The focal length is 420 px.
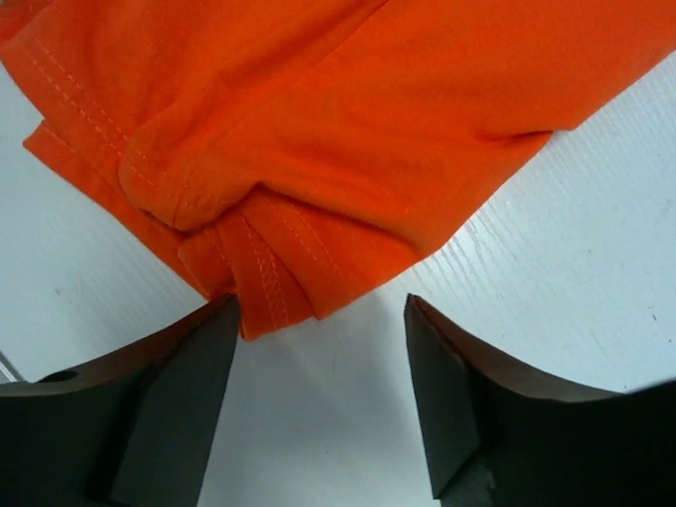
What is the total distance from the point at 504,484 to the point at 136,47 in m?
0.178

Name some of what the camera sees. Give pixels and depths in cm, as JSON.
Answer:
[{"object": "stitched hem", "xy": [269, 280], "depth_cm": 15.9}]

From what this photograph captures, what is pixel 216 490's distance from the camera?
18.6cm

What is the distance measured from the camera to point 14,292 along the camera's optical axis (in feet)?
0.572

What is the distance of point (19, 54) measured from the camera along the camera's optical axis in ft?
0.486

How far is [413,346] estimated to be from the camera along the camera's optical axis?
0.445 feet

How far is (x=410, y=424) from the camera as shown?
0.612 feet

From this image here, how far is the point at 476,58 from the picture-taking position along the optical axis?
0.165 meters

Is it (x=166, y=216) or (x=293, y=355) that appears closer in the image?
(x=166, y=216)

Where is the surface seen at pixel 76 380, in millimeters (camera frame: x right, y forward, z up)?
(-46, 72, -21)

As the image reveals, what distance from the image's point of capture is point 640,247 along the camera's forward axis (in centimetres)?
18.3

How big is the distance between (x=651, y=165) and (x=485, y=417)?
6.74 inches

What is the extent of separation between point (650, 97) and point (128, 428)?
22.5cm

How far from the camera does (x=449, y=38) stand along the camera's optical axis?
0.165 meters

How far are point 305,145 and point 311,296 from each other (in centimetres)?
5.7

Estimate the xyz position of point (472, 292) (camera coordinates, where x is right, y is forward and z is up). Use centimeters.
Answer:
(5.9, 18.2, -1.4)

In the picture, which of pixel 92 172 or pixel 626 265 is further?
pixel 626 265

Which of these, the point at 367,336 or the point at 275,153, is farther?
the point at 367,336
